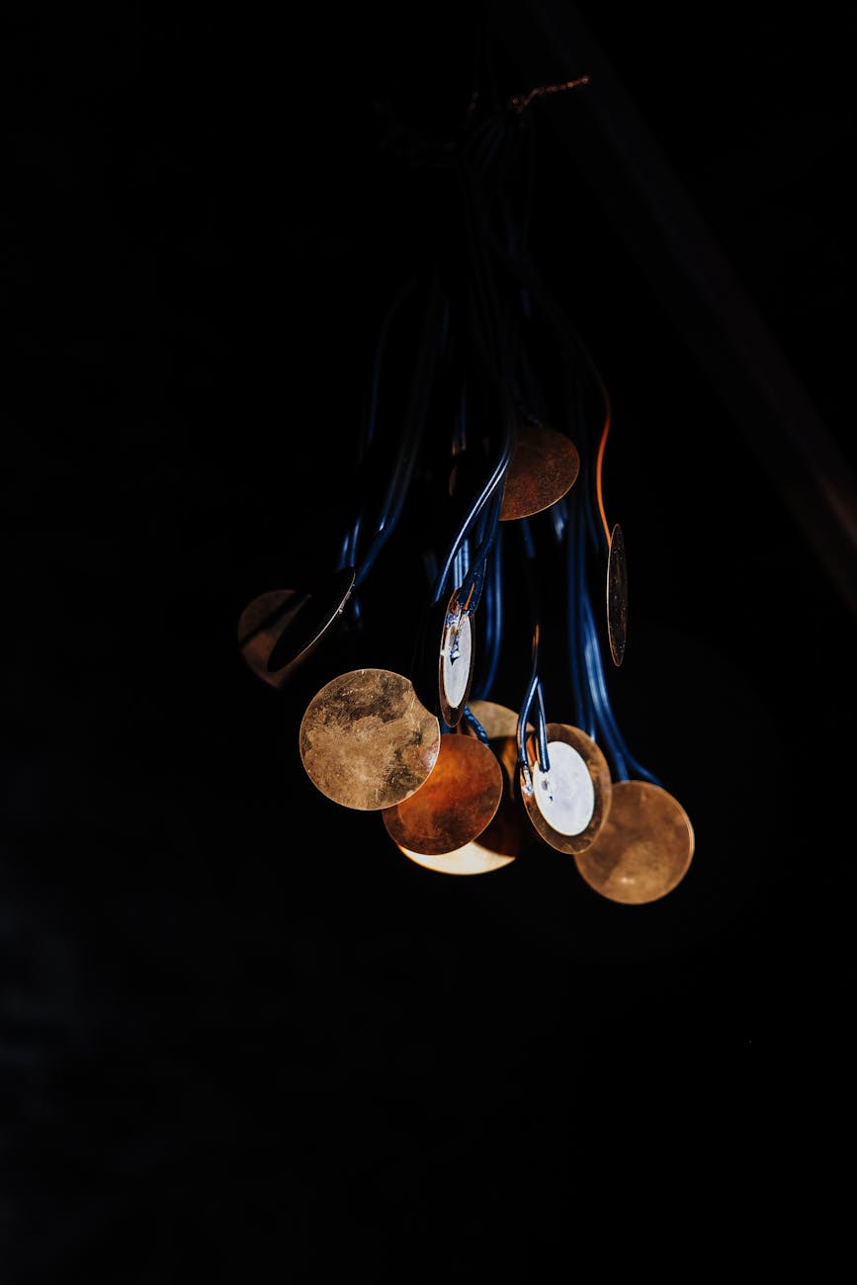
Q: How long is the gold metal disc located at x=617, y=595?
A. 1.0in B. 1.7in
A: A.
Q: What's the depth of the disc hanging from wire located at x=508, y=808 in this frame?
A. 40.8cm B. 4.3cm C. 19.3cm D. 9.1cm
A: C.
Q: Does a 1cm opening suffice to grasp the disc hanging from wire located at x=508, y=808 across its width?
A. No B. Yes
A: A.
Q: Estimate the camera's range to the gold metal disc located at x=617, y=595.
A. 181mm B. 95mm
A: A.
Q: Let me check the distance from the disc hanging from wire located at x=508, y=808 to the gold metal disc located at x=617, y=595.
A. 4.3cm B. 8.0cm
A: A.
